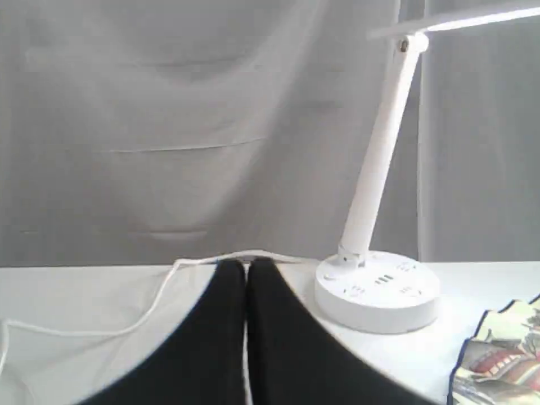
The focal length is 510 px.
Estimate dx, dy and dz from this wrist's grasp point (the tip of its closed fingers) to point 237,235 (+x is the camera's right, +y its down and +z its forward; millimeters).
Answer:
(-92, 77, 1407)

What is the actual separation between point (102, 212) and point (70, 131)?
0.259m

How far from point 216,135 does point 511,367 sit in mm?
1080

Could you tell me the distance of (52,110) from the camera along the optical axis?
1441 millimetres

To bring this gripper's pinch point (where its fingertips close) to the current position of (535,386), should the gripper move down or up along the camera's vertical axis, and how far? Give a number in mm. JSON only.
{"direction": "down", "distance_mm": 141}

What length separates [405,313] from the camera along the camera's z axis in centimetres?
56.2

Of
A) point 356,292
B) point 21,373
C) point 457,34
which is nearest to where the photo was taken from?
point 21,373

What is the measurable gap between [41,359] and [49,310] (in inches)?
3.82

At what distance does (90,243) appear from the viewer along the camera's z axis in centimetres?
155.2

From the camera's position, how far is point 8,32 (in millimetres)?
1381

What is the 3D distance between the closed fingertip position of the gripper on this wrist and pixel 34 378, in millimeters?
458

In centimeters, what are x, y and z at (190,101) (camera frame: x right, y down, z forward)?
(-22.7, -29.1, 143.5)

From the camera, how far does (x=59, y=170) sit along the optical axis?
1.489 metres

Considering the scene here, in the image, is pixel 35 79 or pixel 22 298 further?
pixel 35 79

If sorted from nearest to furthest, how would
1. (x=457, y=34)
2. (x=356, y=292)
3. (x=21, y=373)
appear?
1. (x=21, y=373)
2. (x=356, y=292)
3. (x=457, y=34)

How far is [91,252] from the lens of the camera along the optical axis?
156.0 centimetres

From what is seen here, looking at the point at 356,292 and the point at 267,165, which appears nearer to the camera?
the point at 356,292

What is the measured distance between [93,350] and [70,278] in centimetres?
17.7

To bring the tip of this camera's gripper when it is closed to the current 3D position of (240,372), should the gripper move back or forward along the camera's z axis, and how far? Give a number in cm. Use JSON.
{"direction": "back", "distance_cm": 5.0}

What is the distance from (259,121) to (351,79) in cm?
28.0

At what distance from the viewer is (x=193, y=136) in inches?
57.42

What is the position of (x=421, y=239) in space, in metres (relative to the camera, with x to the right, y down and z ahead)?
(0.423, 0.102, 1.463)

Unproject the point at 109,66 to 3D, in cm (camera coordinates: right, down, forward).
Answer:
(-45.8, -39.0, 141.1)

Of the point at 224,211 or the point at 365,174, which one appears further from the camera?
the point at 224,211

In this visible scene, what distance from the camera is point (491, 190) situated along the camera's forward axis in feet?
4.721

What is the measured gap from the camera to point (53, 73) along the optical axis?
1414mm

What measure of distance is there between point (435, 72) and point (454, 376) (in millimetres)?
1042
